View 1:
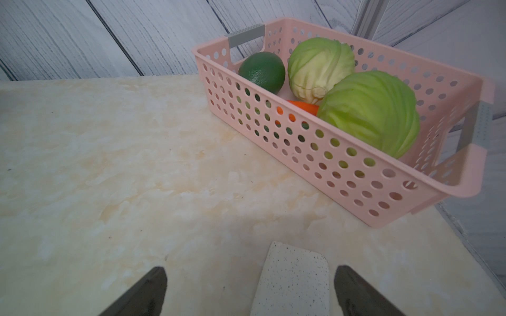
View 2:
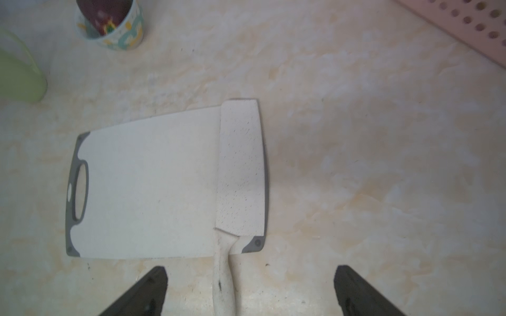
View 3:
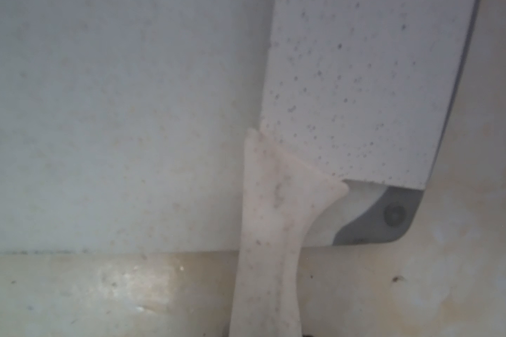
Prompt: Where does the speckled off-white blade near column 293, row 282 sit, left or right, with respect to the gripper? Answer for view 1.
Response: right

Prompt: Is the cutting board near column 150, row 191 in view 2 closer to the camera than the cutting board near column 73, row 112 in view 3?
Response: No.

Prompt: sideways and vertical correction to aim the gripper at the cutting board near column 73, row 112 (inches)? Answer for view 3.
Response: left by 2.1, up by 3.1

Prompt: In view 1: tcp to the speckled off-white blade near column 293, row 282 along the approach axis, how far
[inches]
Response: 1.1

